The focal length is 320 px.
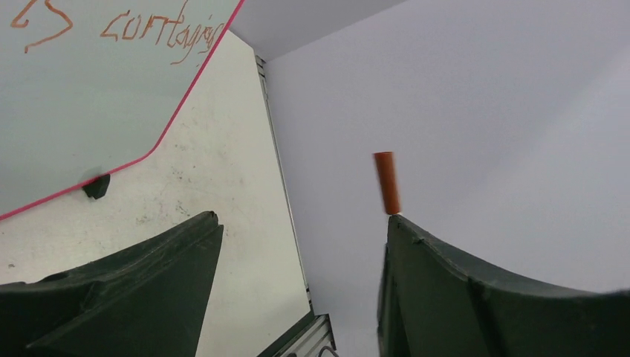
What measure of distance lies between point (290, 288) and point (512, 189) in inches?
21.82

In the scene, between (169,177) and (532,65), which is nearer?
(169,177)

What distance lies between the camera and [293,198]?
0.910 m

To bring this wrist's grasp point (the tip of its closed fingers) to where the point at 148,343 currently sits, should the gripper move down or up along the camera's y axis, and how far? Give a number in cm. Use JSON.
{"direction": "down", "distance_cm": 2.6}

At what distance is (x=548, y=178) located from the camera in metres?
0.707

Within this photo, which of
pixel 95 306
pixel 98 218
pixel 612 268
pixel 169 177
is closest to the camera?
pixel 95 306

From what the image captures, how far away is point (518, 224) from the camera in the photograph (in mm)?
720

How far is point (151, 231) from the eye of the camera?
1.410 ft

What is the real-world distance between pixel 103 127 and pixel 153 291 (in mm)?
270

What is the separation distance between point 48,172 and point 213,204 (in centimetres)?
29.4

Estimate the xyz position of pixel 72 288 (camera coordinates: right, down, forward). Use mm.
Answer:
(-45, 20, 60)

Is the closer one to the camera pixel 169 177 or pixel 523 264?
pixel 169 177

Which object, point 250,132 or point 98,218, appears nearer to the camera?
point 98,218

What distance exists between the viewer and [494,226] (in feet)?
2.411

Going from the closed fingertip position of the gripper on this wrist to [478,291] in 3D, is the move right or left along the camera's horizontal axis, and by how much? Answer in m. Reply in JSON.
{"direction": "right", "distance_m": 0.039}

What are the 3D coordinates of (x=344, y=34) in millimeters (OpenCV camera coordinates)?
(86, -412, 892)

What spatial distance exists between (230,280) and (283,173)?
0.380 m

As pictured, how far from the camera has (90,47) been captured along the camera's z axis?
21.6 centimetres

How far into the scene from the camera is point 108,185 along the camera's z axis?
1.194 ft

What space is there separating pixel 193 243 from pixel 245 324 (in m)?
0.500

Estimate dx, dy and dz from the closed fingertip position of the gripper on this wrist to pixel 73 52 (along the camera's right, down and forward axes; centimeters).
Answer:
(-15.1, -10.2, 5.8)

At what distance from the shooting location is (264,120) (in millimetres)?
837

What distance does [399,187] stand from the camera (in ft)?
2.655

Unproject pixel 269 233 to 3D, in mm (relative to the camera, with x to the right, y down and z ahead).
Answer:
(-97, 111, 709)

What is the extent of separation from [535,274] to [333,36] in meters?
0.776

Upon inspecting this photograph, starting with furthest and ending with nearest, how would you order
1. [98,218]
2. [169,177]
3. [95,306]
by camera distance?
[169,177]
[98,218]
[95,306]

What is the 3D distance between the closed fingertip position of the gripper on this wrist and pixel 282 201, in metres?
0.664
